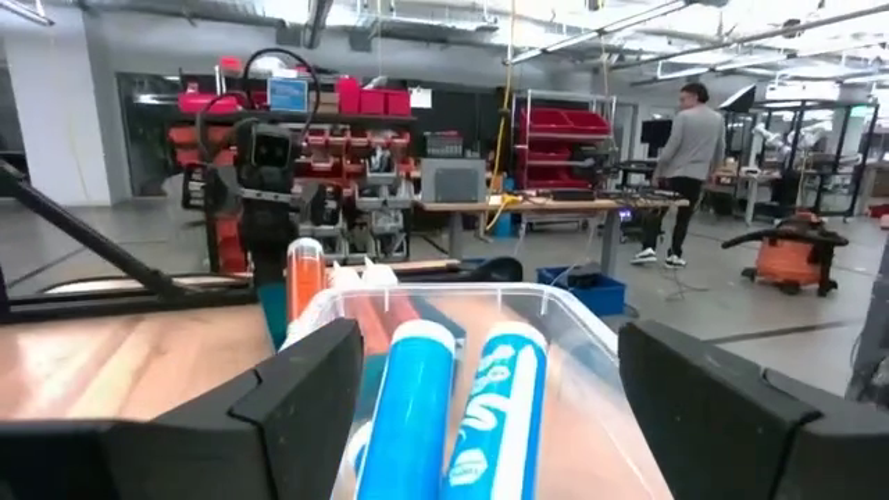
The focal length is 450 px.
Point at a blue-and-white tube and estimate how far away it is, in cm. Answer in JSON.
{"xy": [492, 472], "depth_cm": 21.7}
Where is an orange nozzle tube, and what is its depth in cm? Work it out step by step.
Position in the image: (307, 270)
Opposite edges: (286, 280), (325, 280)
Size in the image = 325 − 286 = 39 px
Physical size ≈ 4.7 cm
Distance from the camera = focal length × physical size / size in the image = 450 × 4.7 / 39 = 54.2 cm
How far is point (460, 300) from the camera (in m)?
0.349
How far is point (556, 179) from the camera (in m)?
4.579
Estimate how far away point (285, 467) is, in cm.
6.5
